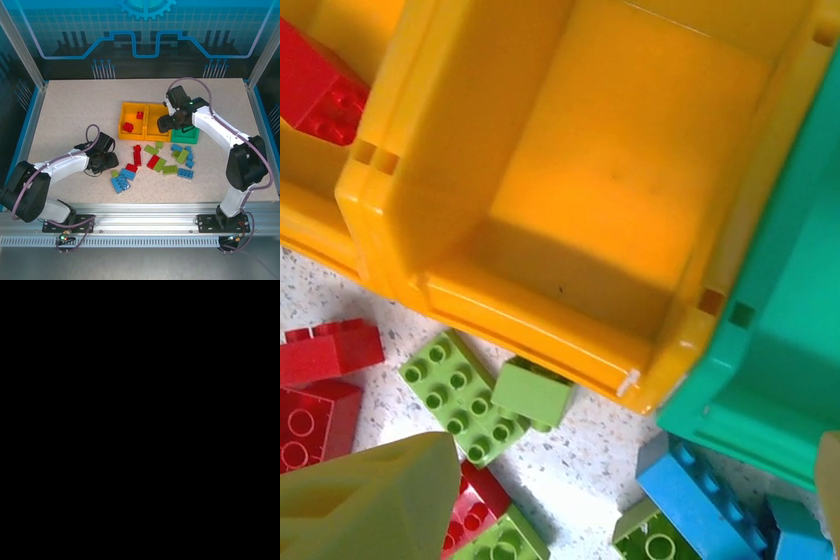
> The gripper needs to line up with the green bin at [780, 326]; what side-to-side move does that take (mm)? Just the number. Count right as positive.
69
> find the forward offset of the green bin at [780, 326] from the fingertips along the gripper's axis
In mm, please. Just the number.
117
